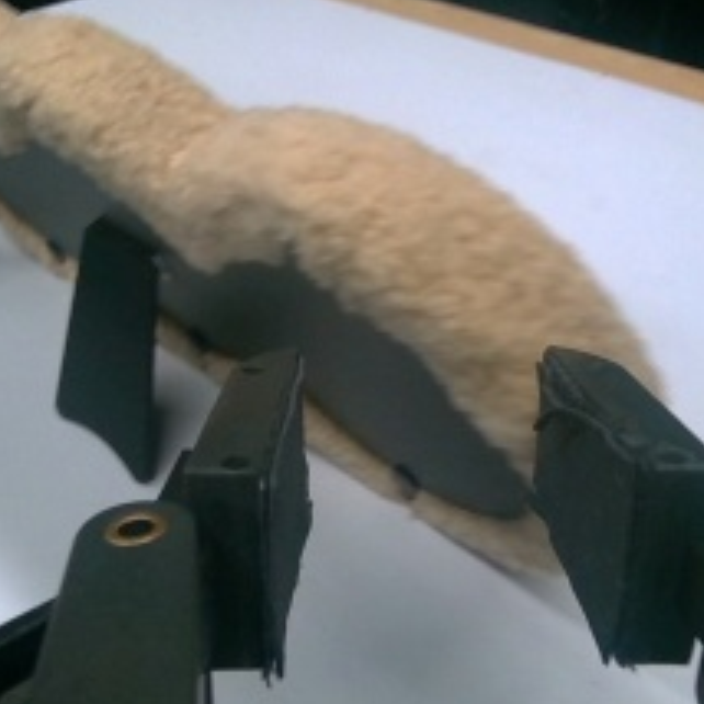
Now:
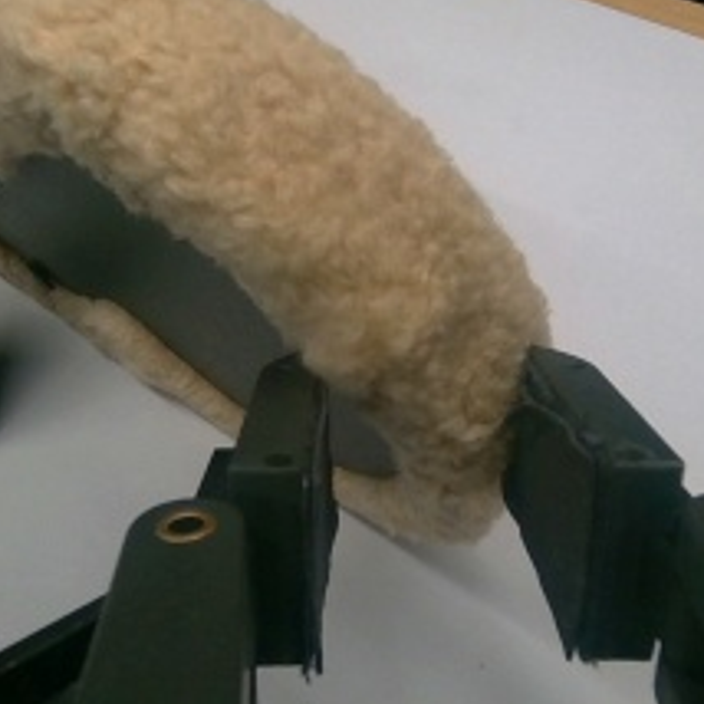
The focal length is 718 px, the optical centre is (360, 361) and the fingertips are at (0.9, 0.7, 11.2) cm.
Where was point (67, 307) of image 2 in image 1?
[217, 368]
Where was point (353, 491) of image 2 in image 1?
[481, 531]
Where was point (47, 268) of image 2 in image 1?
[203, 335]
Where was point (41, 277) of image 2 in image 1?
[195, 342]
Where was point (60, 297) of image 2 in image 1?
[212, 360]
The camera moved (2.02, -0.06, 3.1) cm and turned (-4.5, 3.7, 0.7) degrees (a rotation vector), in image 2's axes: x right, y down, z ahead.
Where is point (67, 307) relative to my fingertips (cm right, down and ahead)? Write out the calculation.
Match in image 1: (217, 368)
Lens distortion: small
Corrected for the turn = (217, 368) rotated by (4.5, -3.7, -0.7) degrees = (167, 313)
Shift in x = 167 − 67 = 100 px
Pixels from centre = 167 − 360 = -193 px
Depth = (focal length × move right − pixels from centre × move ahead) / shift = (718 × 2.02 − (-193) × 3.1) / 100 = (1450.36 − (-598.3)) / 100 = 2048.66 / 100 = 20.5 cm
Right of the camera = (x − centre x) × depth / focal length = (67 − 360) × 20.5 / 718 = -8.4 cm
Down from the camera = (y − centre y) × depth / focal length = (307 − 361) × 20.5 / 718 = -1.5 cm
From the fingertips = (right, down, depth) − fingertips = (-8.4, -1.5, 20.5) − (0.9, 0.7, 11.2) = (-9.3, -2.2, 9.3) cm
Between the fingers? no
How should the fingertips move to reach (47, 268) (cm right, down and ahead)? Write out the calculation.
Match in image 1: (203, 335)
Lens distortion: small
Corrected for the turn = (203, 335) rotated by (4.5, -3.7, -0.7) degrees = (152, 280)
Shift in x = 152 − 47 = 105 px
Pixels from centre = 152 − 360 = -208 px
Depth = (focal length × move right − pixels from centre × move ahead) / shift = (718 × 2.02 − (-208) × 3.1) / 105 = (1450.36 − (-644.8)) / 105 = 2095.16 / 105 = 20.0 cm
Right of the camera = (x − centre x) × depth / focal length = (47 − 360) × 20.0 / 718 = -8.7 cm
Down from the camera = (y − centre y) × depth / focal length = (268 − 361) × 20.0 / 718 = -2.6 cm
From the fingertips = (right, down, depth) − fingertips = (-8.7, -2.6, 20.0) − (0.9, 0.7, 11.2) = (-9.6, -3.3, 8.8) cm
Between the fingers? no
